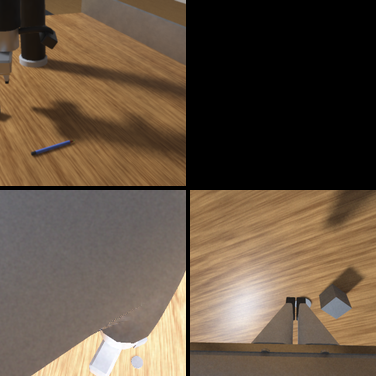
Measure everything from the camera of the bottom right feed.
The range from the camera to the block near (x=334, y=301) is 6.5 inches.
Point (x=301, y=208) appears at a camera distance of 5.6 inches.
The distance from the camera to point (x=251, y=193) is 5.5 inches.
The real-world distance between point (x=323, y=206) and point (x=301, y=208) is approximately 0.9 inches.
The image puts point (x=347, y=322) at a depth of 8.7 inches.
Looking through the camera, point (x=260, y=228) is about 6.2 inches away.
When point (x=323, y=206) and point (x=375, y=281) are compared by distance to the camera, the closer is point (x=323, y=206).
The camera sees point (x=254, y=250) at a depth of 6.9 inches.
